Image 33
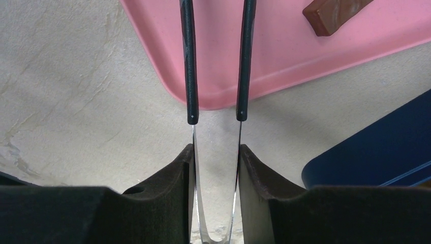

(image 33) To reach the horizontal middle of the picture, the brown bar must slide left.
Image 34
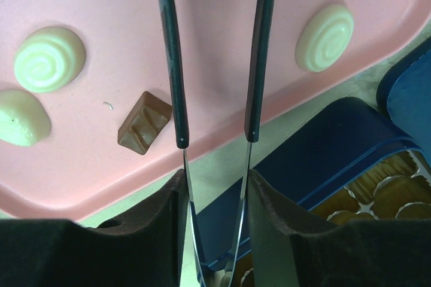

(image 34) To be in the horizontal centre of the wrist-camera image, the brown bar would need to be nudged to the right.
